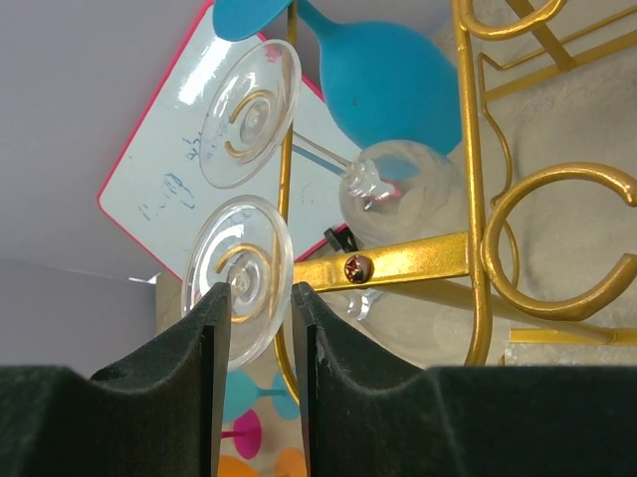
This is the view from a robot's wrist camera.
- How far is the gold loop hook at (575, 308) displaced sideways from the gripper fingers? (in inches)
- Right 2.7 in.
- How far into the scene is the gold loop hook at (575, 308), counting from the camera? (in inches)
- 3.6 in.
